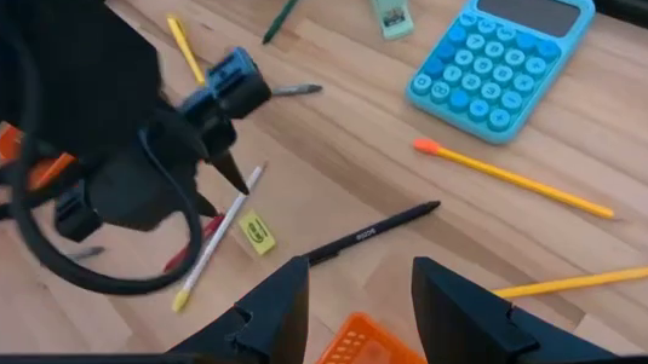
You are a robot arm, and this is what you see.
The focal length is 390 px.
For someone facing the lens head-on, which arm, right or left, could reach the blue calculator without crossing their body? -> Left
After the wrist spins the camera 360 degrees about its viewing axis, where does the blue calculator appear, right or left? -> Right
